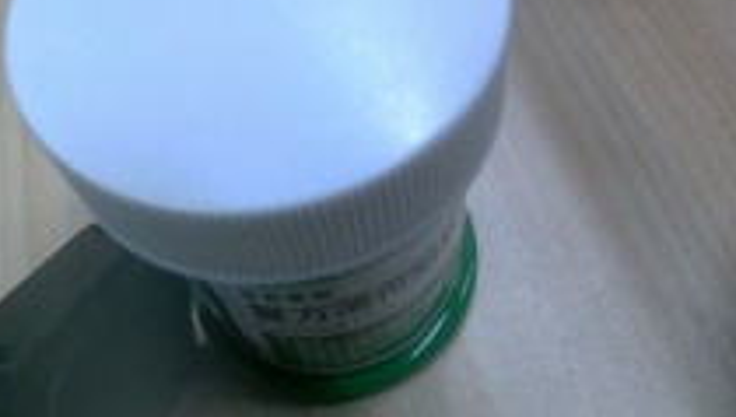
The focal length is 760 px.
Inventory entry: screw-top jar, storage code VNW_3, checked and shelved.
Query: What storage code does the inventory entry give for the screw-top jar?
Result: VNW_3
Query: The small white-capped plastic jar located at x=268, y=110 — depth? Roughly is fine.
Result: 2 inches
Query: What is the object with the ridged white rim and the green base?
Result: A plastic jar with a screw lid
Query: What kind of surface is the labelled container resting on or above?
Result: It is over a pale surface that looks like wood grain.
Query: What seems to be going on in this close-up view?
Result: A capped container on a wooden-looking surface is being viewed up close from above, with no clear action under way.
